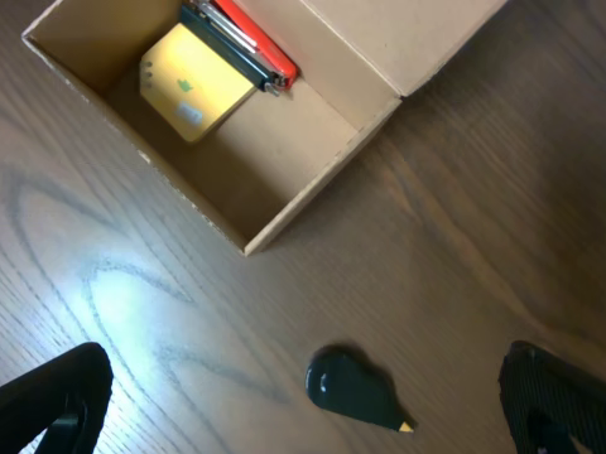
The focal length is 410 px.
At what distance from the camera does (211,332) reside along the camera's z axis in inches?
13.17

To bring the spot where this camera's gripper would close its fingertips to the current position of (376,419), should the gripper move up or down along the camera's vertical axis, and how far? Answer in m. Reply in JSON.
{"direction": "down", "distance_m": 0.116}

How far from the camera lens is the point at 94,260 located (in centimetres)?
33.5

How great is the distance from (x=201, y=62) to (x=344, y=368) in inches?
10.57

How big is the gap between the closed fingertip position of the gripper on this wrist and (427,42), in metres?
0.22

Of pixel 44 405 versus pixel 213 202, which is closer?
pixel 44 405

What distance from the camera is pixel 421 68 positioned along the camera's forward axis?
0.801 feet

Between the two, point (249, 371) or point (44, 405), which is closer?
point (44, 405)

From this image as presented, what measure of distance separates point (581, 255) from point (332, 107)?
244mm

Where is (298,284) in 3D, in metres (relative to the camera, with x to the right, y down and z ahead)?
(-0.004, 0.047, 0.338)

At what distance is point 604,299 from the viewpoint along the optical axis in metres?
0.34

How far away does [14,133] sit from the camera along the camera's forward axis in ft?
1.10

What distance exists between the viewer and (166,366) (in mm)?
332

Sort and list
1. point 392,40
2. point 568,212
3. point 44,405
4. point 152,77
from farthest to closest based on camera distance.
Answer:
point 568,212
point 152,77
point 392,40
point 44,405

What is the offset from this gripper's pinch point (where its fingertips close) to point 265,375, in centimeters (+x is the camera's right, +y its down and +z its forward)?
(-2.9, 8.7, 23.9)

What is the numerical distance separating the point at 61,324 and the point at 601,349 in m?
0.45

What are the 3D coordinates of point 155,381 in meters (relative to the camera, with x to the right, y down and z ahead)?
(-0.120, 0.126, 0.332)

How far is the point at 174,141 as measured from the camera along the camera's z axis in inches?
13.20

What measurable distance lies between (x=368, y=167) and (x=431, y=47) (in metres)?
0.12

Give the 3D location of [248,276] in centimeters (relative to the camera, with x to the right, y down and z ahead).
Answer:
(-4.5, 4.1, 33.7)

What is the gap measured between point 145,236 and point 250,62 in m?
0.16

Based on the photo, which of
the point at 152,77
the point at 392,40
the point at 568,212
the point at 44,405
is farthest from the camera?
the point at 568,212

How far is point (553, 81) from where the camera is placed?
0.35 m

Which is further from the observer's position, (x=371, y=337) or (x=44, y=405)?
(x=371, y=337)

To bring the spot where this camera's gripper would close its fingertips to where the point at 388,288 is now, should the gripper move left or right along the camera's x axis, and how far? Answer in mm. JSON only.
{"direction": "right", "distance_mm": 71}

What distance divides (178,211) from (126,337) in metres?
0.11

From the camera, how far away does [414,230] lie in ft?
1.12
